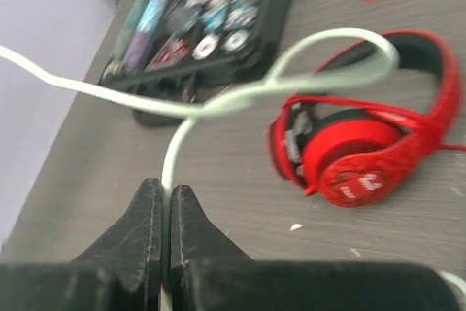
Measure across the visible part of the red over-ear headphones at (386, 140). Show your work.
Actual size ~ 15.2 cm
Opposite edges: (305, 194), (461, 91)
Size in pixels = sqrt((461 - 305)**2 + (194 - 91)**2) = 187 px
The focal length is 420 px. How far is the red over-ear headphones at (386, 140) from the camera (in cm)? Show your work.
Depth = focal length * actual size / size in pixels = 420 * 15.2 / 187 = 34.1 cm
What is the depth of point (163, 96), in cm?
63.9
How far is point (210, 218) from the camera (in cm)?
50.0
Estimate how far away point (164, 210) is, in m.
0.118
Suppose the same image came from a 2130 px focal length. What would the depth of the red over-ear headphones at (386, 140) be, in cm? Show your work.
Depth = focal length * actual size / size in pixels = 2130 * 15.2 / 187 = 173.1 cm
